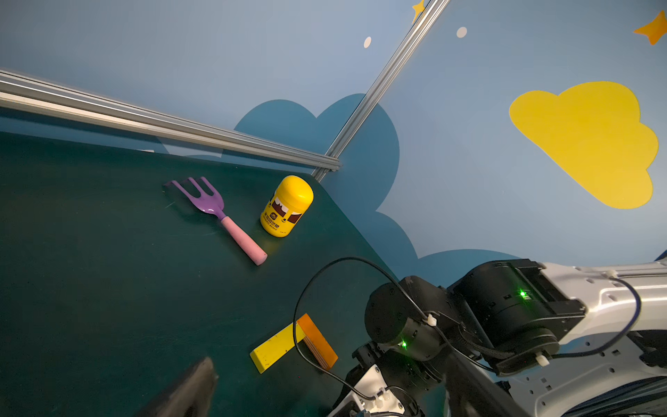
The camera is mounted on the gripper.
In the photo, the yellow block at pixel 277,347 is found to the left of the gripper.
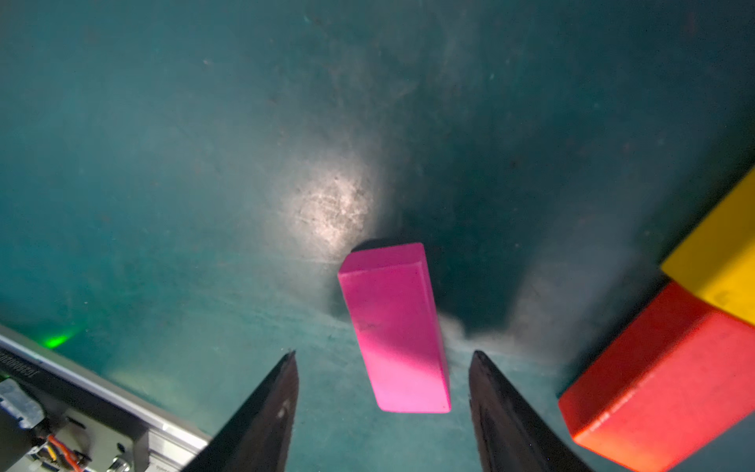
In the photo, the red block at pixel 662,388 is found to the right of the gripper.
